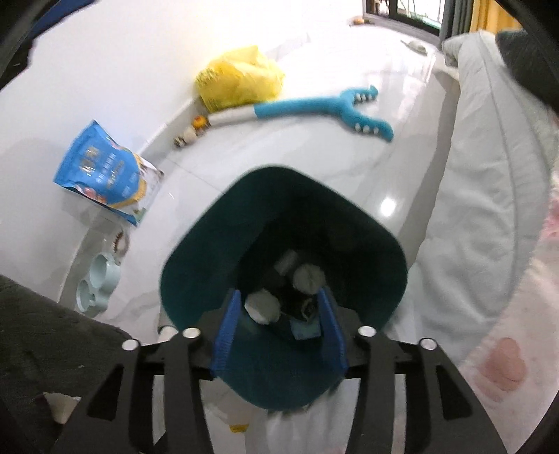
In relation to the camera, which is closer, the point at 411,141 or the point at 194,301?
the point at 194,301

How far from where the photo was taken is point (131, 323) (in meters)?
0.511

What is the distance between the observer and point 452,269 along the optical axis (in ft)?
0.455

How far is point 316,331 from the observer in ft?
1.327

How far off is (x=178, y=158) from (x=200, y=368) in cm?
78.3

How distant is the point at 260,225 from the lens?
33.8cm

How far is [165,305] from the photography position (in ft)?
0.681

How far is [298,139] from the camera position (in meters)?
0.606

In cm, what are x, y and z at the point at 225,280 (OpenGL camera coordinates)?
(-9.3, -7.8, -36.0)

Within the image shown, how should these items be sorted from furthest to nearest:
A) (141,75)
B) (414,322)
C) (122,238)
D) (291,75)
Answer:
(291,75) > (122,238) > (141,75) > (414,322)

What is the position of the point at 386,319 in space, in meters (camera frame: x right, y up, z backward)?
(0.096, -0.075, -0.164)

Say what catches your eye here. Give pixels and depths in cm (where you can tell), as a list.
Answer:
- small blue box (306, 330): 40.9 cm
- blue pouch (105, 171): 45.3 cm
- yellow plastic bag (241, 82): 57.5 cm
- pale blue bowl tray (94, 283)
- blue plush toy (314, 108): 61.5 cm
- dark teal bin (283, 172): 24.0 cm

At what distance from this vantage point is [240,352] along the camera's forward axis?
10.25 inches

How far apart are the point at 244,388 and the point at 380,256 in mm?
198

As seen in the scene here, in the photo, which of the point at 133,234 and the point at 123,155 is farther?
the point at 133,234

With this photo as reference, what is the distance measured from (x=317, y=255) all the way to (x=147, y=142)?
2.286 feet

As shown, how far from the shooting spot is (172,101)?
597 millimetres

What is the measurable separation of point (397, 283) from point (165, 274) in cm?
24.9
